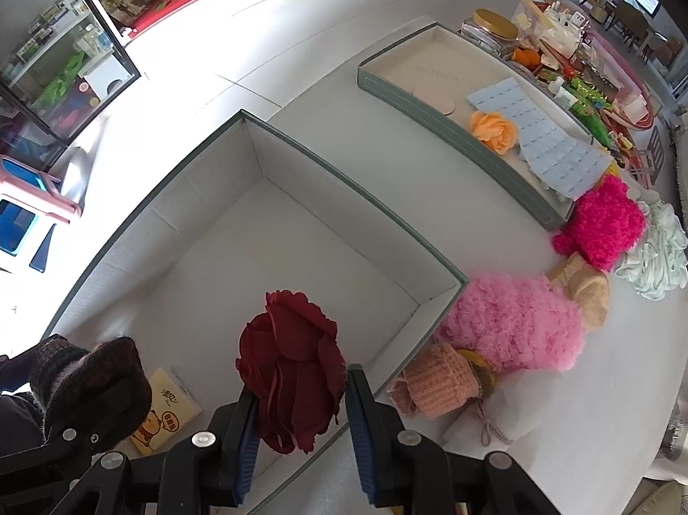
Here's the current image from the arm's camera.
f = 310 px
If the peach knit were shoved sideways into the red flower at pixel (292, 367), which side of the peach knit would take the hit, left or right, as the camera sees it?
left
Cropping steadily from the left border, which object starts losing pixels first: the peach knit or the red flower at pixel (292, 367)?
the red flower
